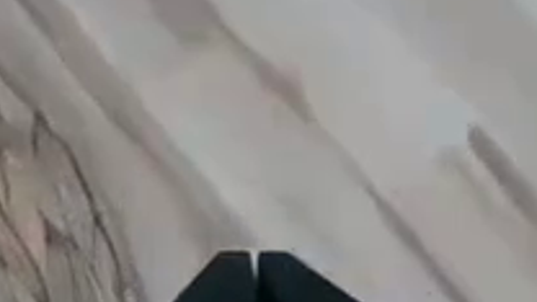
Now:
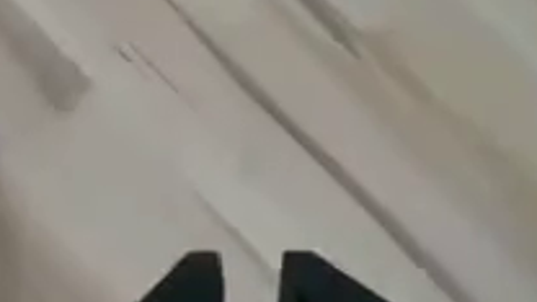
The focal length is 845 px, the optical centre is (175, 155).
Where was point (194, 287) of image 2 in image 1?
on the gripper
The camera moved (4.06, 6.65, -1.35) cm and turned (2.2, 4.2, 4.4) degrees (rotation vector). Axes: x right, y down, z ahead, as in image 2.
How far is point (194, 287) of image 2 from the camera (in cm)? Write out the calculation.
Match in image 1: it moves with the camera, so can't triangulate
Depth ≈ 9.3 cm
